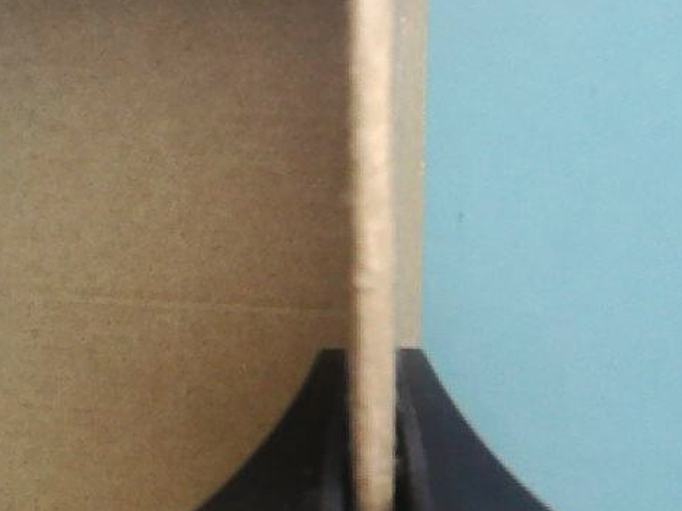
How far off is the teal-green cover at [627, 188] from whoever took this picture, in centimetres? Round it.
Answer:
32 centimetres
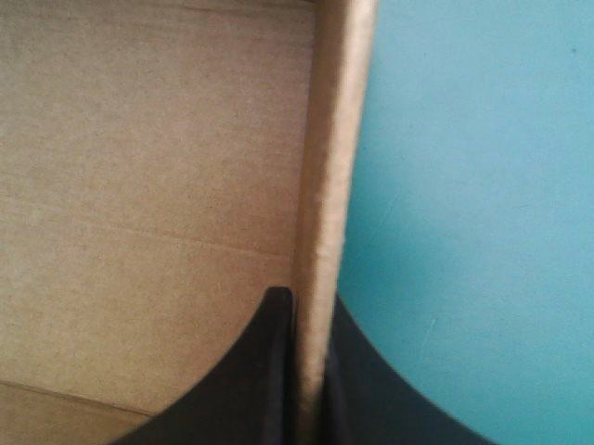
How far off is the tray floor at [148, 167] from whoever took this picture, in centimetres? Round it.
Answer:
18 centimetres
